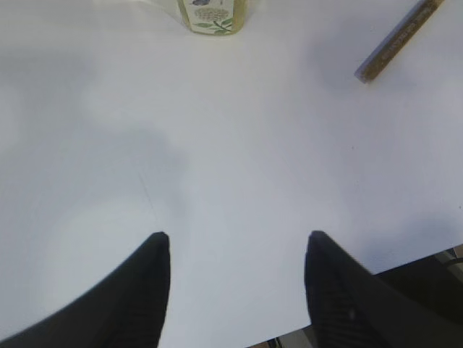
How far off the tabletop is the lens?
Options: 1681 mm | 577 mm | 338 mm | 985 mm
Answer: 338 mm
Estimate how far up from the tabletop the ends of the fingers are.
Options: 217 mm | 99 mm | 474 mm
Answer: 217 mm
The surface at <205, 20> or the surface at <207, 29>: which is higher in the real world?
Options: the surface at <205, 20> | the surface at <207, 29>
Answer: the surface at <205, 20>
